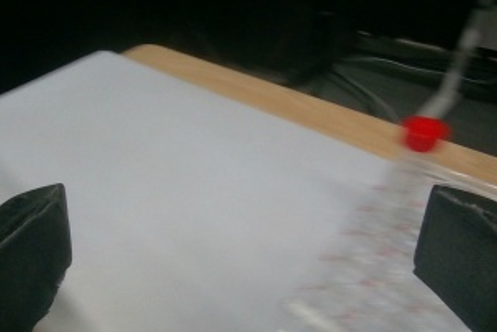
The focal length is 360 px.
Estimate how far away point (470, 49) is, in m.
1.340
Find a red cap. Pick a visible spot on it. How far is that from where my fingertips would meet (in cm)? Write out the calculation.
Where the fingertips would meet: at (233, 198), depth ≈ 11.2 cm
Red cap: at (425, 131), depth ≈ 19.1 cm
Ahead = object depth - fingertip depth = 19.1 - 11.2 = 7.9 cm
Right of the fingertips ≈ 11.0 cm
Down from the fingertips ≈ -3.1 cm
Straight-line distance = √(ahead² + right² + down²) = √(7.9² + 11.0² + (-3.1)²) = 13.9 cm
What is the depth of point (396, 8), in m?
1.872
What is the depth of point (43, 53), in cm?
111.5
